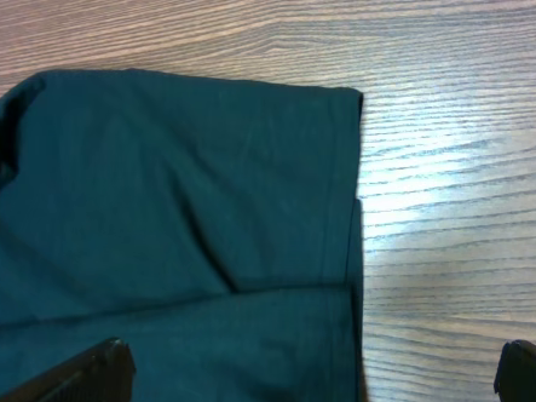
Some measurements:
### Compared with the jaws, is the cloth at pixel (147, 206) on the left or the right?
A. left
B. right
A

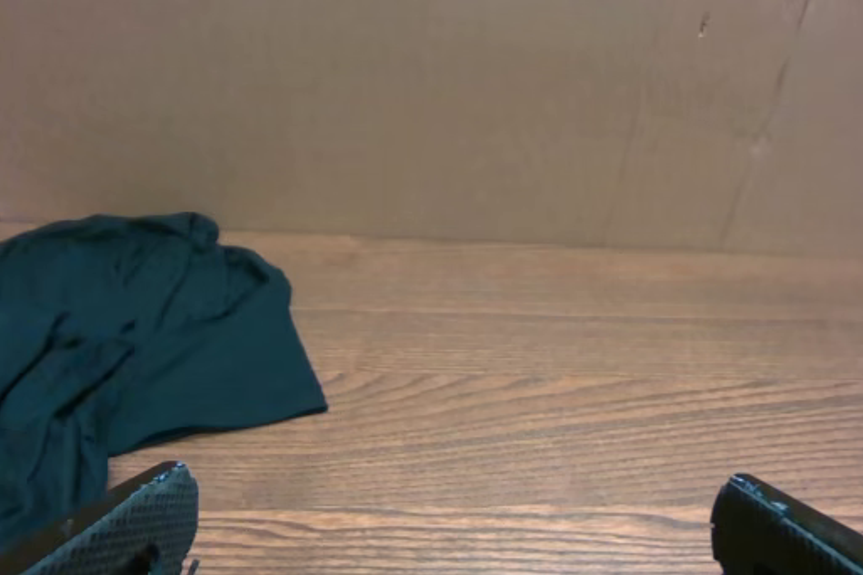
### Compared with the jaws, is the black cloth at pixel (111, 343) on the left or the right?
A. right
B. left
B

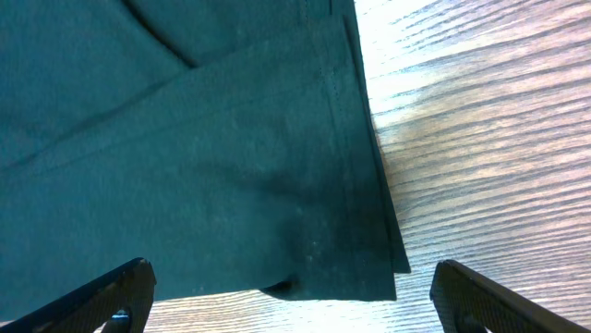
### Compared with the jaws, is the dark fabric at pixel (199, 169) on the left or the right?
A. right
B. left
B

